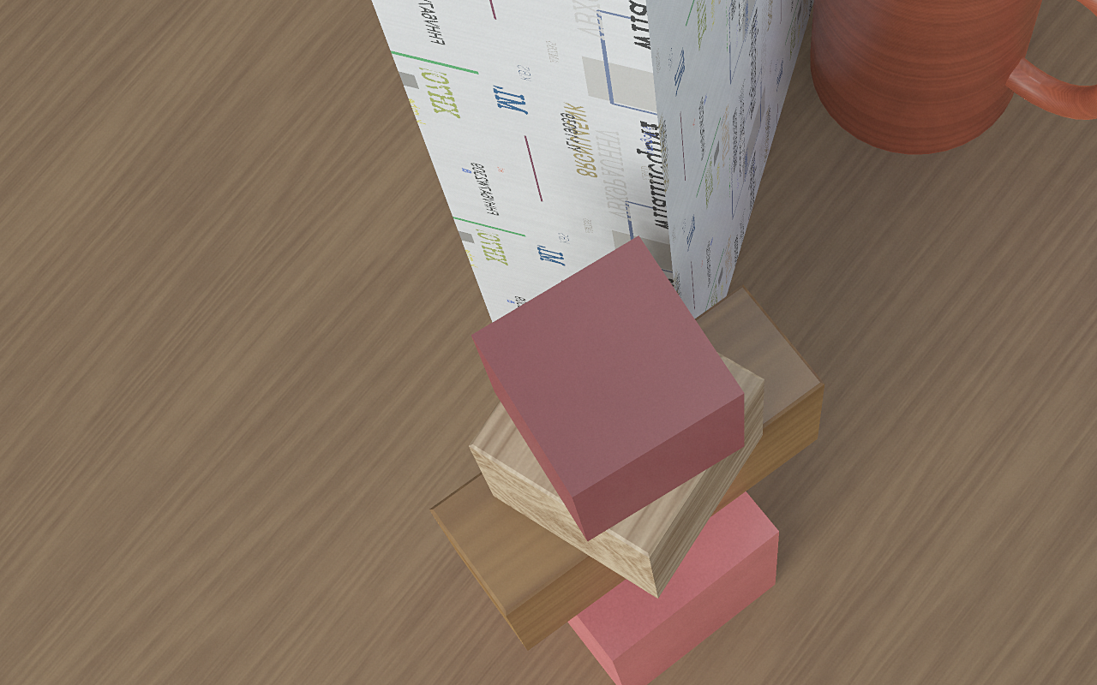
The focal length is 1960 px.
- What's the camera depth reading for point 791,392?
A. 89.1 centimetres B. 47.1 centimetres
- B
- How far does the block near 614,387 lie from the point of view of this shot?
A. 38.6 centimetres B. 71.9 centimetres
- A
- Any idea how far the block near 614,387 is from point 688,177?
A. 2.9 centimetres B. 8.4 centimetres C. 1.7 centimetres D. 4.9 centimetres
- B
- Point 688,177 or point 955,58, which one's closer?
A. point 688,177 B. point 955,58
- A
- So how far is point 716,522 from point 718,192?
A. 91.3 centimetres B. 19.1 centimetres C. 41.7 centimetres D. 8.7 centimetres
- D
